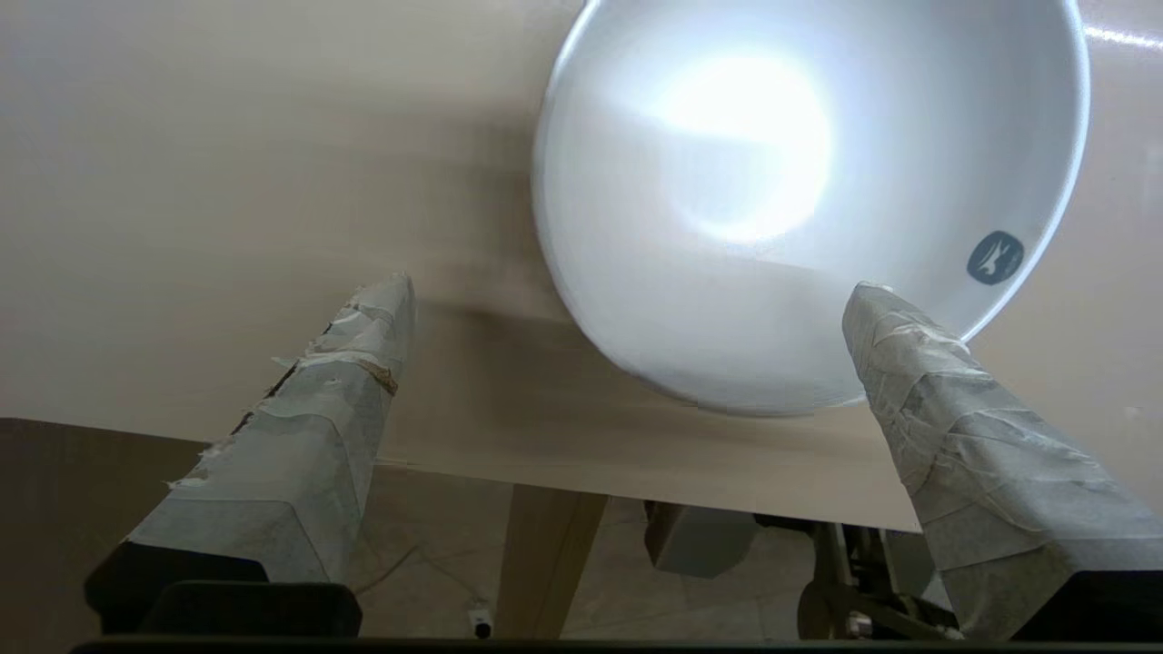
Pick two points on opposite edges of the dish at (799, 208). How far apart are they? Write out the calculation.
Physical size ≈ 11.7 cm
Opposite edges: (533, 208), (1066, 208)
Size in the image = 1066 - 533 = 533 px
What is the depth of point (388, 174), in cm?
18.3
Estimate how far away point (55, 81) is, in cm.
16.9
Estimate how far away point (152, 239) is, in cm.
18.8
